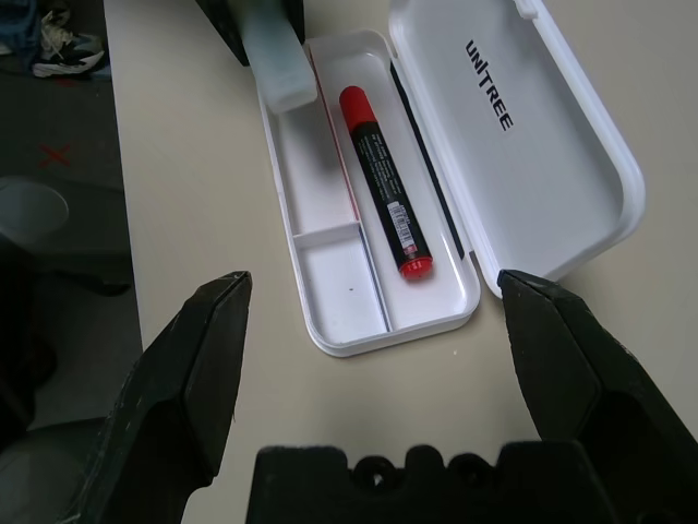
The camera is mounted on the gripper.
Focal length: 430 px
- the marker at [400, 226] width: 1.7 cm
- camera depth of the marker at [400, 226]: 22.1 cm
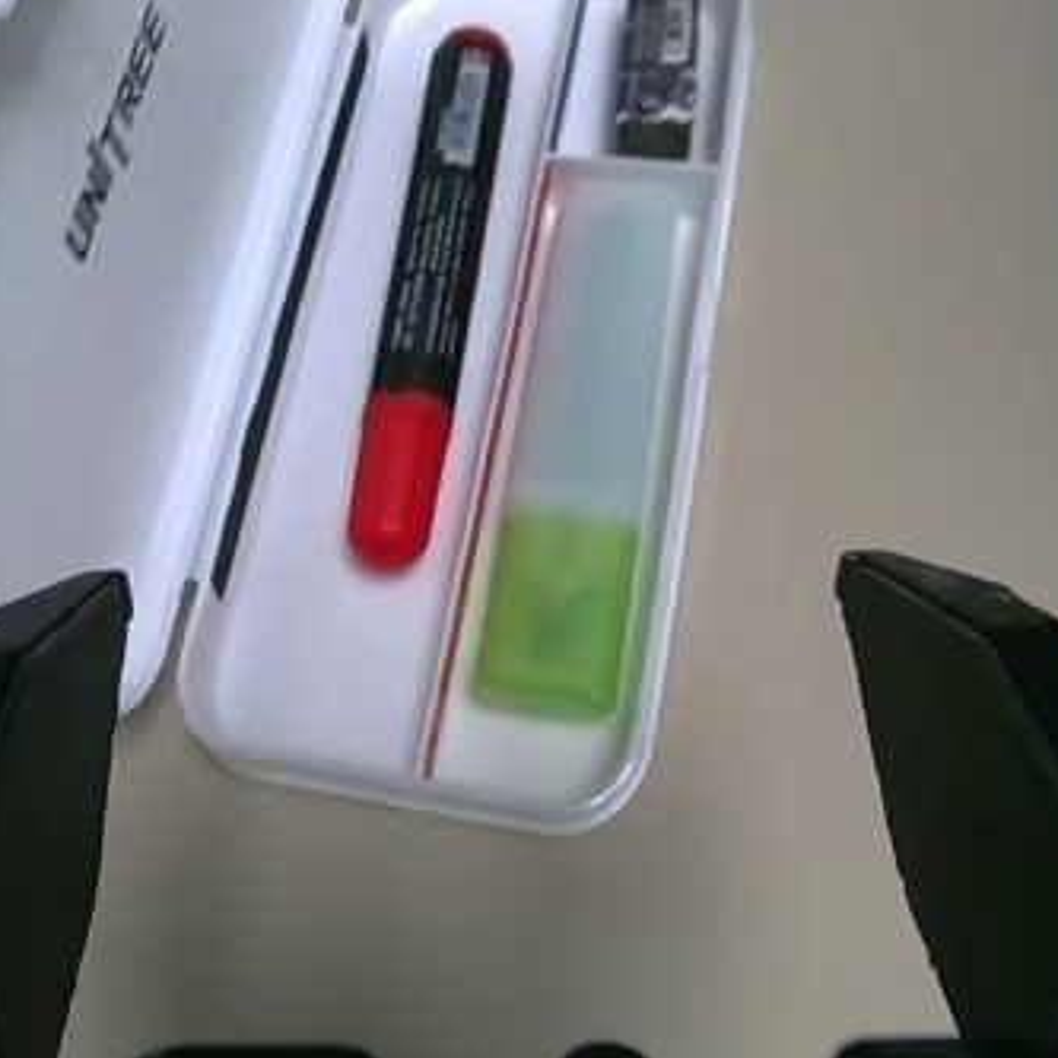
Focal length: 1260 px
- the red marker at [405, 436] width: 1.7 cm
- camera depth of the red marker at [405, 436]: 24.2 cm
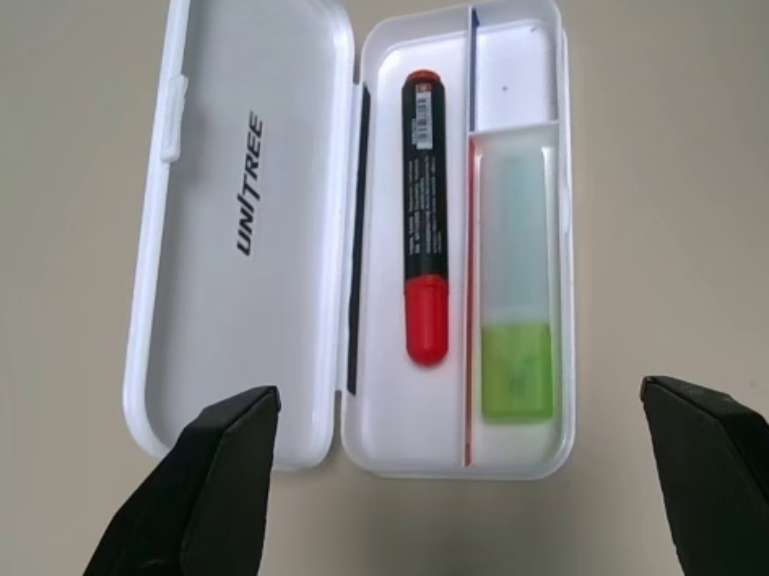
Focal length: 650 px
- camera depth of the red marker at [423, 90]: 26.7 cm
